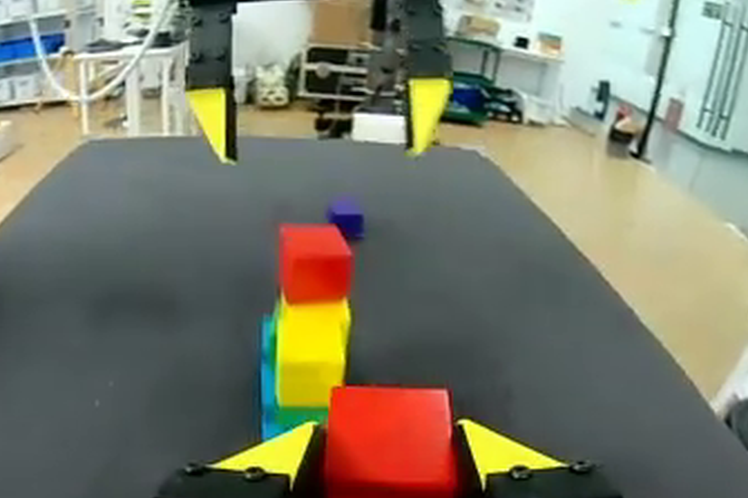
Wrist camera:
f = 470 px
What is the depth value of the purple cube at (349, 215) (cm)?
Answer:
About 45.9 centimetres from the camera.
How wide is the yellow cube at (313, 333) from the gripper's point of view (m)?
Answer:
That'd be about 0.031 metres.
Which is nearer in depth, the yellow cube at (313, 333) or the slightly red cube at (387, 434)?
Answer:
I'd say the slightly red cube.
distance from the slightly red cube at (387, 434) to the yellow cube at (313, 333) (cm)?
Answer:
Around 11.5 centimetres.
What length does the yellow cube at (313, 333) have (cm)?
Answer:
Around 5.0 centimetres long.
